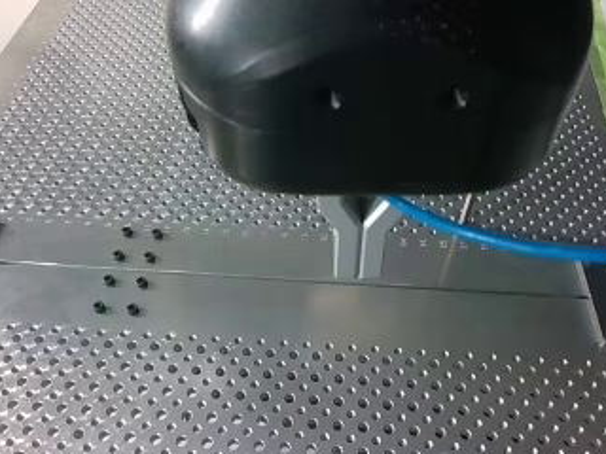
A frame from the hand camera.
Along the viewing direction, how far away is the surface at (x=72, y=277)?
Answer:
21.5 inches
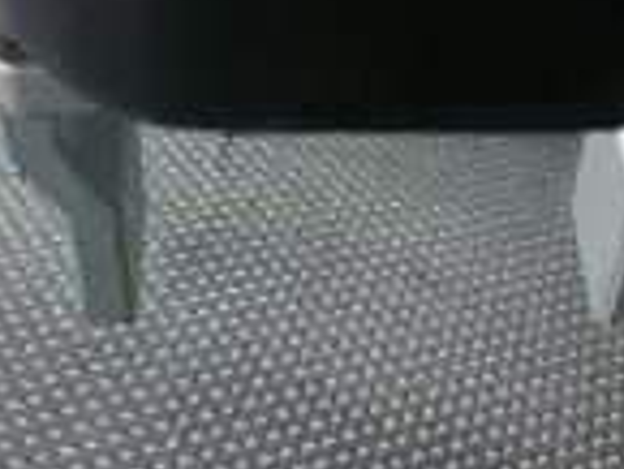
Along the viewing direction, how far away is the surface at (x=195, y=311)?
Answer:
31.8 inches
